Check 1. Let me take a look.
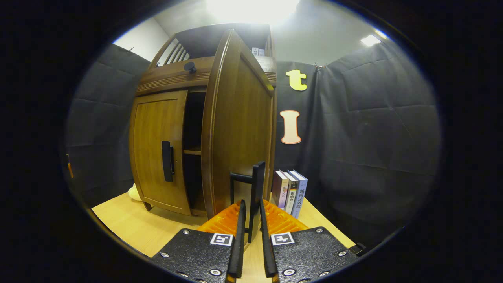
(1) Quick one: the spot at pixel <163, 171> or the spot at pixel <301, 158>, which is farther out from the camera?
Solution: The spot at pixel <301, 158> is farther.
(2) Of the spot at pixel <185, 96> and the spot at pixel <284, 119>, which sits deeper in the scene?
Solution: The spot at pixel <284, 119> is further.
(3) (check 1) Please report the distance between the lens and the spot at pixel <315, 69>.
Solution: Approximately 95.9 centimetres.
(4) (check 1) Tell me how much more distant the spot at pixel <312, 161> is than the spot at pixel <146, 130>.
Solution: Around 59.5 centimetres deeper.
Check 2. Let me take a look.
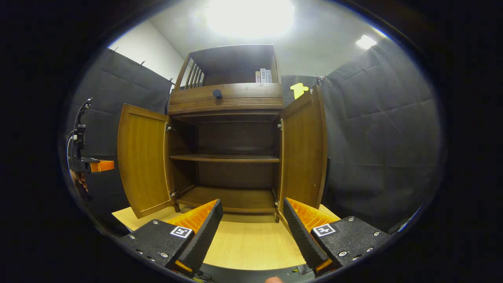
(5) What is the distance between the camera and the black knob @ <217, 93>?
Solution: Close to 46.2 centimetres.
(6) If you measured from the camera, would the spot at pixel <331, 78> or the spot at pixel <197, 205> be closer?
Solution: The spot at pixel <197, 205> is nearer the lens.
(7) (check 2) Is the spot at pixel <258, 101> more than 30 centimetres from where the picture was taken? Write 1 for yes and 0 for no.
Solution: 1
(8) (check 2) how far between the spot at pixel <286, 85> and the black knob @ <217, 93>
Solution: They're about 99.1 centimetres apart.
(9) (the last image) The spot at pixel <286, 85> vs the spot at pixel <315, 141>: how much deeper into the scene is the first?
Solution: The spot at pixel <286, 85> is 91.6 centimetres farther back.
